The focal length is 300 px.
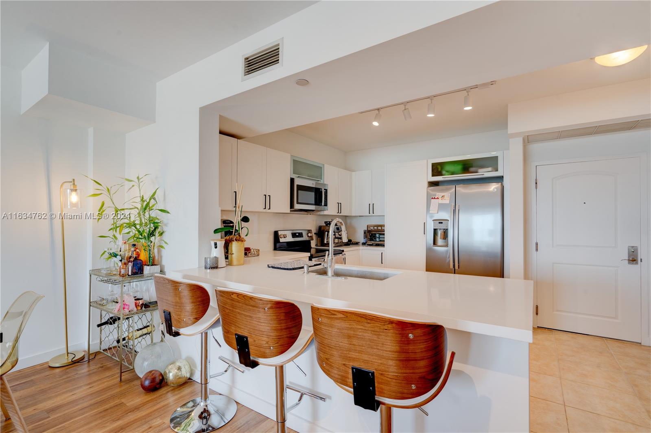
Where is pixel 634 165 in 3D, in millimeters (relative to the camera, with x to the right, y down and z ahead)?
(3204, -531, 3145)

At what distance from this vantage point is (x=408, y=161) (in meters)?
4.64

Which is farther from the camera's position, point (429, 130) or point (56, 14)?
point (429, 130)

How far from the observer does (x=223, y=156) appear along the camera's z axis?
2.91 m

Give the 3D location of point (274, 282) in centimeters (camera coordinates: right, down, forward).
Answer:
(-31, 40, 182)

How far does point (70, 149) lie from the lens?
2.91m

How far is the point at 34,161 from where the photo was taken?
8.84 ft

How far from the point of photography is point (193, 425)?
186cm

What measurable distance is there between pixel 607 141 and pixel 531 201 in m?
0.93

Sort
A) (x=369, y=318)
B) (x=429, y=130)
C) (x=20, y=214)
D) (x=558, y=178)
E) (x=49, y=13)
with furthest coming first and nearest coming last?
(x=429, y=130) > (x=558, y=178) > (x=20, y=214) > (x=49, y=13) > (x=369, y=318)

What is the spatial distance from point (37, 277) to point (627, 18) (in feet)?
14.2

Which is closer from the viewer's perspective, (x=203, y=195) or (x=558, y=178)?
(x=203, y=195)

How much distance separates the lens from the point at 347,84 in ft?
6.48

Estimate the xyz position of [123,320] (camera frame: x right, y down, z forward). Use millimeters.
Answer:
(-1757, 904, 2637)

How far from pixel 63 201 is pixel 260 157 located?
6.00ft

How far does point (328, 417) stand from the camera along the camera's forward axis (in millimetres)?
1720

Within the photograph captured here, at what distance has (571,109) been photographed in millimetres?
2832

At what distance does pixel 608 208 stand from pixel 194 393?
4350 millimetres

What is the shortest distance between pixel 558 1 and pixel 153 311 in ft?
11.2

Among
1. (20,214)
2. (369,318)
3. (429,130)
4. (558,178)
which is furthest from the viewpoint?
(429,130)

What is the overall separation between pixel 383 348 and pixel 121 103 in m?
2.84

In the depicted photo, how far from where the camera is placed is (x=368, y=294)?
154 cm

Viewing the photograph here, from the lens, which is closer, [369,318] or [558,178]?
[369,318]
